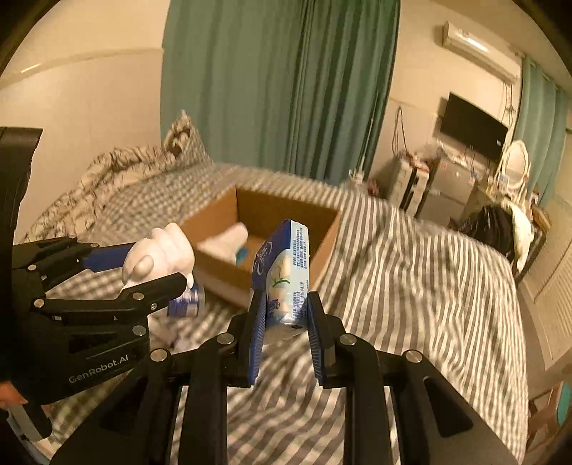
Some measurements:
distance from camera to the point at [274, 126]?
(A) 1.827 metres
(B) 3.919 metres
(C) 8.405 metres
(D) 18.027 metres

(A) 1.827 metres

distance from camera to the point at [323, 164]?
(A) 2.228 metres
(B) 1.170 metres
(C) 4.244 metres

(A) 2.228 metres

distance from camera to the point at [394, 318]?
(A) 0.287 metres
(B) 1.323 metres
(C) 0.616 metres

(A) 0.287 metres

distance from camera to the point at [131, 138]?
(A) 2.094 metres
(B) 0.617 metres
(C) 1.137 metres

(B) 0.617 metres

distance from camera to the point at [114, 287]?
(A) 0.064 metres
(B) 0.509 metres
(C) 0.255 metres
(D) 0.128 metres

(C) 0.255 metres

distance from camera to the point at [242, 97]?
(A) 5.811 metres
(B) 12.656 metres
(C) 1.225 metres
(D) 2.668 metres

(C) 1.225 metres

